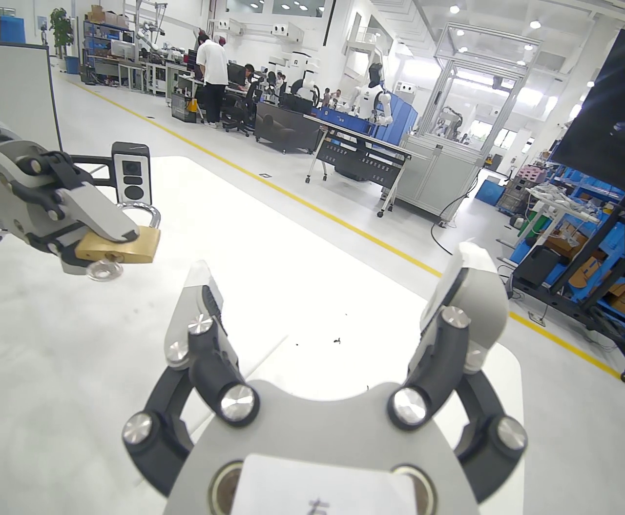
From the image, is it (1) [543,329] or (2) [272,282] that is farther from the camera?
(1) [543,329]

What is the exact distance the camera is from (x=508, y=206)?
4.12 metres

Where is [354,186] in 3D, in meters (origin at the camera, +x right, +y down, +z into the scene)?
(0.542, -0.910, 3.510)

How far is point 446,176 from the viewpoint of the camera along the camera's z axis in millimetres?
2833

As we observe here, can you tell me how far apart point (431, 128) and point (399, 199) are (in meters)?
0.99

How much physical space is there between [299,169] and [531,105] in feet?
15.40

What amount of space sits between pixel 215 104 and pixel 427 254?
14.524 feet

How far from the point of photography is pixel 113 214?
0.15 metres

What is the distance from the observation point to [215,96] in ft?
13.32

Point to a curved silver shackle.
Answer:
(156, 215)

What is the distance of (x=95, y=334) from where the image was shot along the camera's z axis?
23.8 cm

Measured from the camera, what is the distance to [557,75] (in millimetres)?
3728

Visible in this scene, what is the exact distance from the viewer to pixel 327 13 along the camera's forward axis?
4935 mm

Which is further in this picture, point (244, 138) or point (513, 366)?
point (244, 138)

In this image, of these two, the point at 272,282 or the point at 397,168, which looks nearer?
the point at 272,282

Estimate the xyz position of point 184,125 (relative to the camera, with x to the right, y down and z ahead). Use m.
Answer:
(-2.319, -2.097, 3.859)

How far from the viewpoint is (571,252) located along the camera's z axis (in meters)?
1.94

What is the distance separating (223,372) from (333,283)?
358 millimetres
